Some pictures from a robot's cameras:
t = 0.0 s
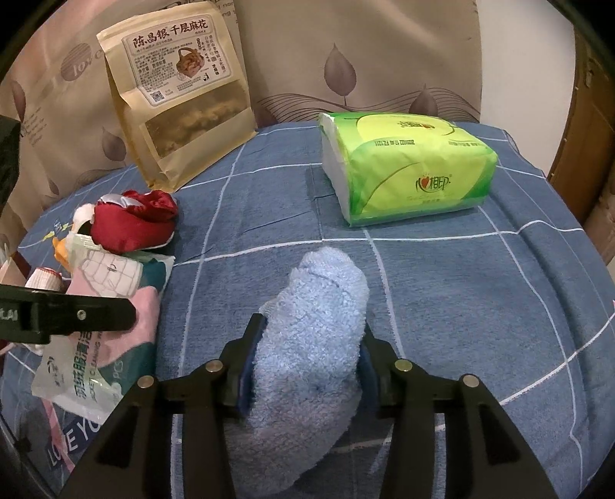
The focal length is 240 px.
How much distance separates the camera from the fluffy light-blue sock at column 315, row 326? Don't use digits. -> Eight centimetres
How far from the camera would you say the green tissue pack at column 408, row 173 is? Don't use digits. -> Fourteen centimetres
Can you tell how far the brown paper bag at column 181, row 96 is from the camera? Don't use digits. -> Twenty centimetres
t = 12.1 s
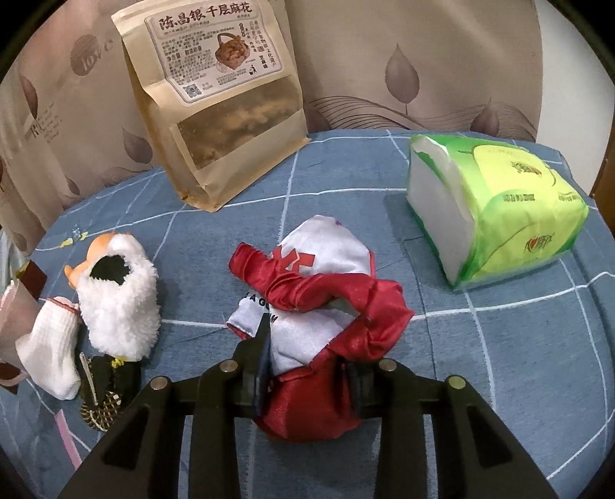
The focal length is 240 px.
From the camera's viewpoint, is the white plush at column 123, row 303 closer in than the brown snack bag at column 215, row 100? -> Yep
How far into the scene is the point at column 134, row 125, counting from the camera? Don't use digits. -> Twenty-nine centimetres
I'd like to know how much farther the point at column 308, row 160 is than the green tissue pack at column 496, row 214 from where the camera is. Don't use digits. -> Seventeen centimetres
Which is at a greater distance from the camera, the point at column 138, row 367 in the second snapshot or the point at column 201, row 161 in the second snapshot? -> The point at column 201, row 161 in the second snapshot
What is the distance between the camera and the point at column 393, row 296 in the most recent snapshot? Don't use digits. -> Seven centimetres
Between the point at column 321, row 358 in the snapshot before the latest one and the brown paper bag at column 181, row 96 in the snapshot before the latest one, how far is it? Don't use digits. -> Thirty centimetres
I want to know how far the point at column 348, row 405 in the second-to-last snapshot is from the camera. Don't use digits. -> Eight centimetres
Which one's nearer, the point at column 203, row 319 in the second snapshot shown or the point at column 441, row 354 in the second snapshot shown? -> The point at column 441, row 354 in the second snapshot shown
